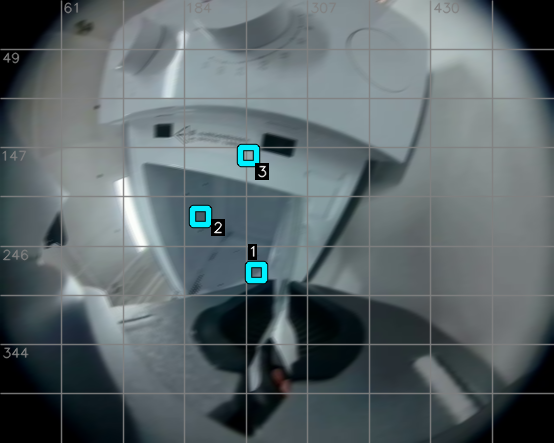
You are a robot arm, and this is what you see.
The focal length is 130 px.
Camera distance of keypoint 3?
That's 9.4 cm.
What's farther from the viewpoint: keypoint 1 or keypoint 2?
Keypoint 1.
